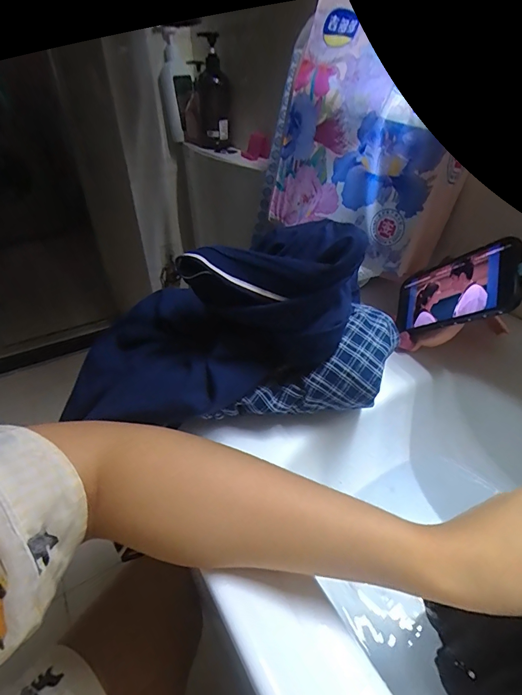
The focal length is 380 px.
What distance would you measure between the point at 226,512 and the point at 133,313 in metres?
0.247

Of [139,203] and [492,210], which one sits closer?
[492,210]

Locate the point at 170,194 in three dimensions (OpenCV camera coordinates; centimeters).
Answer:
(-23.7, -40.0, 99.0)

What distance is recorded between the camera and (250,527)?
0.234 m

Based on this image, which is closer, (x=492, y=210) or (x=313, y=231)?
(x=313, y=231)

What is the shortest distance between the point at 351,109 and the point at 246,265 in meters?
0.272

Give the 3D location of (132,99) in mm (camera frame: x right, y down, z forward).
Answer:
(-260, -502, 765)

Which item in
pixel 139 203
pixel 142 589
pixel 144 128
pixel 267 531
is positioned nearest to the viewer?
pixel 267 531

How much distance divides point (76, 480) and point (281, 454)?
183mm

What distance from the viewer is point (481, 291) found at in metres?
0.365

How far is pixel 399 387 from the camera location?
1.357 ft

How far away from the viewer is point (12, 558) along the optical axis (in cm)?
18.5

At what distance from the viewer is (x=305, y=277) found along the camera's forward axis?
282 mm

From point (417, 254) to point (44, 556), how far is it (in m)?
0.468

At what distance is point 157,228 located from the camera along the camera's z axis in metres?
1.034

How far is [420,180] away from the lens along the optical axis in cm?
41.1

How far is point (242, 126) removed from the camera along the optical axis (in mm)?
817

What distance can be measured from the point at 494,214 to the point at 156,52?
27.89 inches

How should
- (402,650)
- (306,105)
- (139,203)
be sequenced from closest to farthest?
1. (402,650)
2. (306,105)
3. (139,203)

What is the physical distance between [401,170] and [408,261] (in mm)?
103

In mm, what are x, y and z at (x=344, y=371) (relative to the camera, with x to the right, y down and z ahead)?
(72, 21, 326)

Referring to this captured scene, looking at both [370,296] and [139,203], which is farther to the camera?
[139,203]

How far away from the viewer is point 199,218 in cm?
101.7
